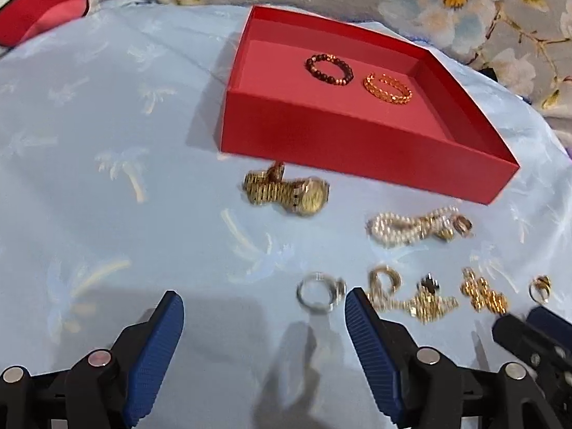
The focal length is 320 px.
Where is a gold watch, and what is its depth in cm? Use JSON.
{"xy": [288, 190], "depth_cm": 18.2}
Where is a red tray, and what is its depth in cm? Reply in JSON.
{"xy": [344, 143], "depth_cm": 19.9}
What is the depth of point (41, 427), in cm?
5.2
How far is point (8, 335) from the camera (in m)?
0.102
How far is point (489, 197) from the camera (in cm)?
22.7
